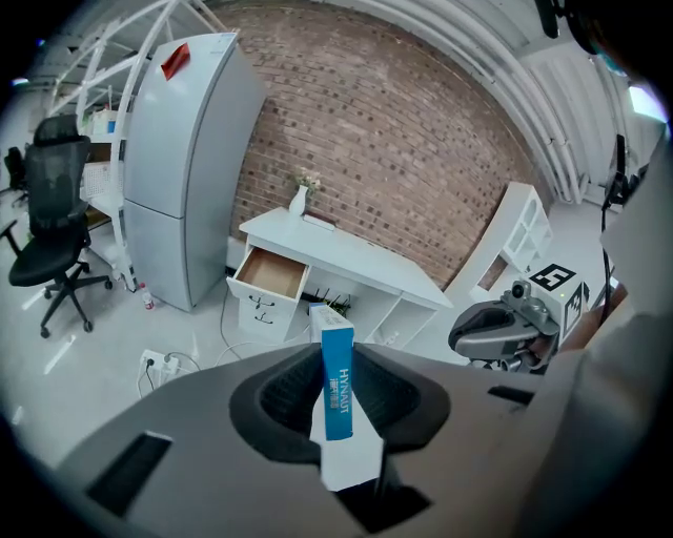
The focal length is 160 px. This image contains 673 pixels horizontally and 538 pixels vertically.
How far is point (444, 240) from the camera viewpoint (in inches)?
56.23

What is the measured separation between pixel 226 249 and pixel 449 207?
2092 mm

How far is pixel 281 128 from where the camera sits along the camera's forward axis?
903 mm

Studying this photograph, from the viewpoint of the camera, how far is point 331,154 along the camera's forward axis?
3.377 feet

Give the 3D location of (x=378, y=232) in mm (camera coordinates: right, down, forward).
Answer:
(354, -310, 1355)

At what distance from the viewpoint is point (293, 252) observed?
28.19 inches

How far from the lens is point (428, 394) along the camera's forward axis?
0.155 feet

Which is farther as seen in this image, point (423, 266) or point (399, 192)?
point (423, 266)

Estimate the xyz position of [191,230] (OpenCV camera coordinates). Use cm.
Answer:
(-83.8, -21.5, 71.4)

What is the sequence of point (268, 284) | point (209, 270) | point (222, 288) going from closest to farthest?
1. point (268, 284)
2. point (209, 270)
3. point (222, 288)

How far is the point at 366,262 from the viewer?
926 mm

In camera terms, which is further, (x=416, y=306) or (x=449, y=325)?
(x=449, y=325)

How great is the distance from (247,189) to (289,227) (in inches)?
25.09

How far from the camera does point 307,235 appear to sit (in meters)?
0.878

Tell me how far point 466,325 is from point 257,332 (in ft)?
4.088

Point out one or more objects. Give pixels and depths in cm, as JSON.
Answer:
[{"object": "small vase", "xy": [299, 200], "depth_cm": 107.3}]

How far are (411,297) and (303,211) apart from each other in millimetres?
999

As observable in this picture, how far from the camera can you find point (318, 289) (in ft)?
5.066
